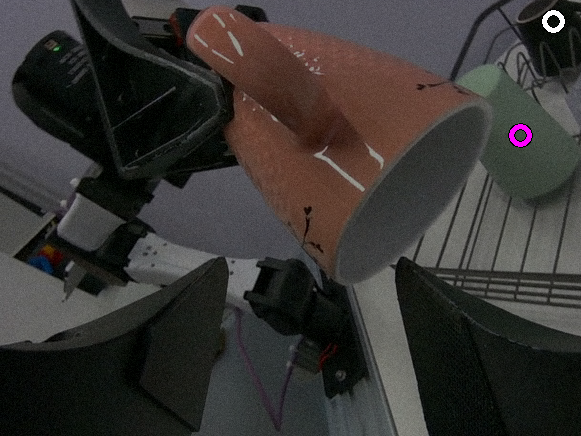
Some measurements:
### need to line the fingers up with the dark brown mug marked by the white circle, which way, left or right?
The dark brown mug marked by the white circle? right.

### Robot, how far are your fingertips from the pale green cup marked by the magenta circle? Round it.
Looks like 29 cm.

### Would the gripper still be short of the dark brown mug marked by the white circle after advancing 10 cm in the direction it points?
Yes.

